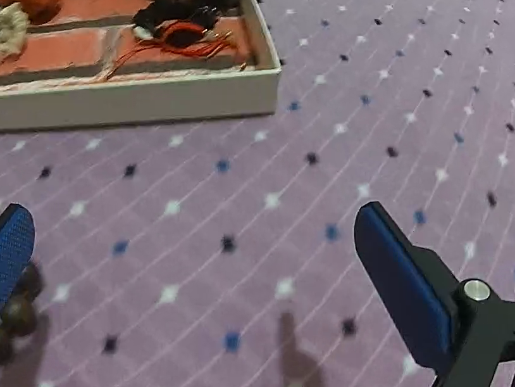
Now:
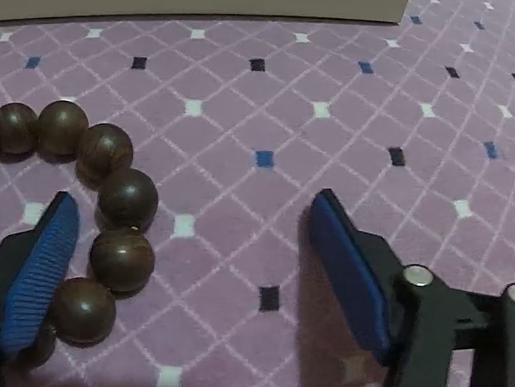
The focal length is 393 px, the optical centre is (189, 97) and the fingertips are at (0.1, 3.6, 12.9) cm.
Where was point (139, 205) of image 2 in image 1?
[26, 280]
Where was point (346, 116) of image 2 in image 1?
[194, 210]
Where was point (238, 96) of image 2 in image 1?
[112, 198]
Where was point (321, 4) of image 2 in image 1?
[197, 108]
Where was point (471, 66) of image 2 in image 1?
[337, 148]
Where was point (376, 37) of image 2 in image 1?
[248, 130]
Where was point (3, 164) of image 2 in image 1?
out of view
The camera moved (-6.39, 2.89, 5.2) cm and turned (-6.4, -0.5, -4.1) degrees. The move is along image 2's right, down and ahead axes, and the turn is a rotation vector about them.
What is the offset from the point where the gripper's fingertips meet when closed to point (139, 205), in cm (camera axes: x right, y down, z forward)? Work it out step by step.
Same point in image 1: (26, 280)
Lens distortion: too large to triangulate
Estimated depth ≈ 11.2 cm
Right of the camera = (x − centre x) × depth / focal length = (139 − 189) × 11.2 / 393 = -1.4 cm
Down from the camera = (y − centre y) × depth / focal length = (205 − 97) × 11.2 / 393 = 3.1 cm
Offset = (right, down, depth) − fingertips = (-1.4, 3.1, 11.2) − (0.1, 3.6, 12.9) = (-1.5, -0.5, -1.7) cm
Would closing now pinch that exact spot? yes
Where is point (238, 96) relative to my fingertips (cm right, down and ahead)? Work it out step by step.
Same point in image 1: (112, 198)
Lens distortion: small
With the camera's turn undone = (112, 198) rotated by (6.4, 0.5, 4.1) degrees = (112, 147)
Shift in x = 112 − 238 = -126 px
Pixels from centre = 112 − 189 = -77 px
Depth = (focal length × move right − pixels from centre × move ahead) / shift = (393 × (-6.39) − (-77) × 5.2) / (-126) = (-2511.27 − (-400.4)) / (-126) = -2110.87 / (-126) = 16.8 cm
Right of the camera = (x − centre x) × depth / focal length = (238 − 189) × 16.8 / 393 = 2.1 cm
Down from the camera = (y − centre y) × depth / focal length = (96 − 97) × 16.8 / 393 = 0.0 cm
Offset = (right, down, depth) − fingertips = (2.1, 0.0, 16.8) − (0.1, 3.6, 12.9) = (2.0, -3.6, 3.9) cm
Would closing now pinch that exact spot? no
